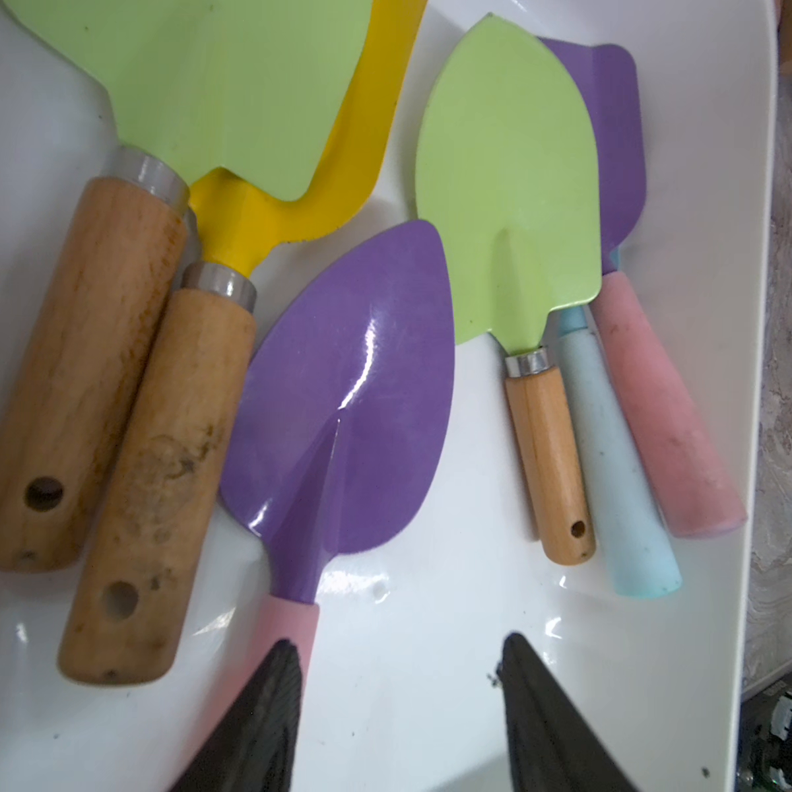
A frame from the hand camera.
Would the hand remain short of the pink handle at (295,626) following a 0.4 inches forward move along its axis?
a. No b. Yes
b
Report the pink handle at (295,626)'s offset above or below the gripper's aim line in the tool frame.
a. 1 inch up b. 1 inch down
b
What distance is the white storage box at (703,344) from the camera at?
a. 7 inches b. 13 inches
a
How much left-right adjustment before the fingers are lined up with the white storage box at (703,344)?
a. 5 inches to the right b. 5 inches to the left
a
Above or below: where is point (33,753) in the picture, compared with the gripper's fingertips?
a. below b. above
a
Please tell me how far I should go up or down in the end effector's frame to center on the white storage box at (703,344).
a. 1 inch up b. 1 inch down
a
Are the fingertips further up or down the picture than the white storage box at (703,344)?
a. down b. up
a
